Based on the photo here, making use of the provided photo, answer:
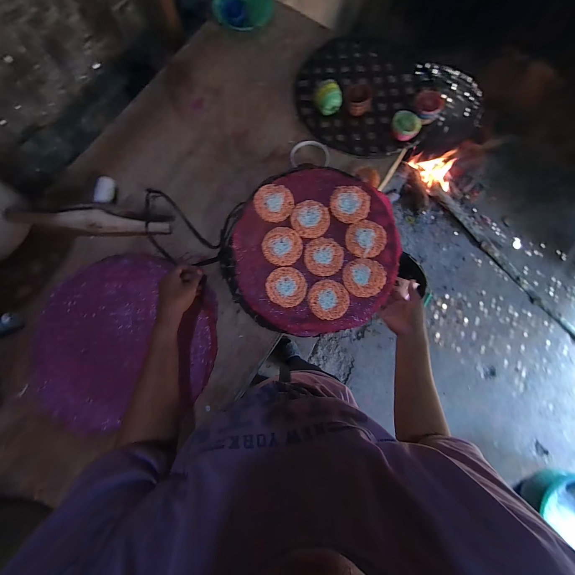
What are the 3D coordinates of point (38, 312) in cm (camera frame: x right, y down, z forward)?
(-52.0, 5.2, 52.8)

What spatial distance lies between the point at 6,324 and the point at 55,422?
0.215m

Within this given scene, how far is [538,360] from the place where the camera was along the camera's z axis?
4.713ft

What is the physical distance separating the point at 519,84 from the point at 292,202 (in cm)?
168.1

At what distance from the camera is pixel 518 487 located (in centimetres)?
130.0

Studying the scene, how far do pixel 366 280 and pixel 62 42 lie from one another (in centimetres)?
92.7

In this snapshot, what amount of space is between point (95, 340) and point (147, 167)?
0.405 meters

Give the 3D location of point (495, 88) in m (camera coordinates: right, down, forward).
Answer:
(1.136, -1.083, 1.378)

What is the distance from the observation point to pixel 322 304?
50.7 cm

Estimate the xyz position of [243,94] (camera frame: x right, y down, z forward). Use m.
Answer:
(-0.115, -0.501, 0.656)

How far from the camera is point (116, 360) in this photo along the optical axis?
512 millimetres

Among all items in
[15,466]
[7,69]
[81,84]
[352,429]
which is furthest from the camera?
[81,84]

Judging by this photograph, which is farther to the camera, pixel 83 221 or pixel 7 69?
pixel 7 69

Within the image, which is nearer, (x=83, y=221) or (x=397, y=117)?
(x=83, y=221)

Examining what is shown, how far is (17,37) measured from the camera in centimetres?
55.4

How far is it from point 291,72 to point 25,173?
0.771 m

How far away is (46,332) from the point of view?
0.521 meters

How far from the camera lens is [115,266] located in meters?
0.558

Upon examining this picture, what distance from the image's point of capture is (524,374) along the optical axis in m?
1.422

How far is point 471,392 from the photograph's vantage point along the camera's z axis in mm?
1413

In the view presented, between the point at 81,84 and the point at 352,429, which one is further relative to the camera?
the point at 81,84

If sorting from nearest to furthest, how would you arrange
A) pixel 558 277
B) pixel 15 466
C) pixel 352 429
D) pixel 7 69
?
pixel 352 429 < pixel 15 466 < pixel 7 69 < pixel 558 277

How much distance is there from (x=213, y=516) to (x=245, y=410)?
134mm
